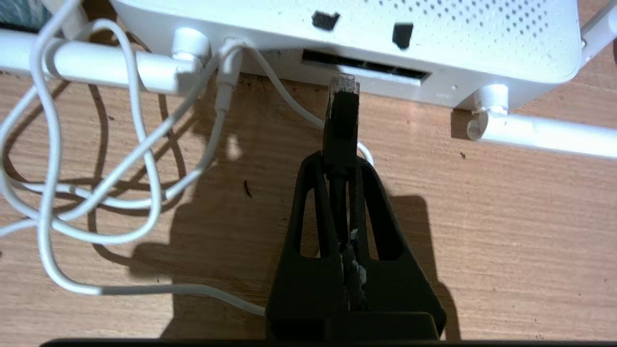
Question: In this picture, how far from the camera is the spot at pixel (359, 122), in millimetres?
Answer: 155 millimetres

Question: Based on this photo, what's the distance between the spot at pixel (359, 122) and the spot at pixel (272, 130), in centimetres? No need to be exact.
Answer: 4 centimetres

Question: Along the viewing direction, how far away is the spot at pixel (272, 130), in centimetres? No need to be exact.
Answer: 15 centimetres

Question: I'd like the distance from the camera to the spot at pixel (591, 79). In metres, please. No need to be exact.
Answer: 0.18 metres

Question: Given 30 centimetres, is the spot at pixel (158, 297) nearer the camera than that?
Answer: yes

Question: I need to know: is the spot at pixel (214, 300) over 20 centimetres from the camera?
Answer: no

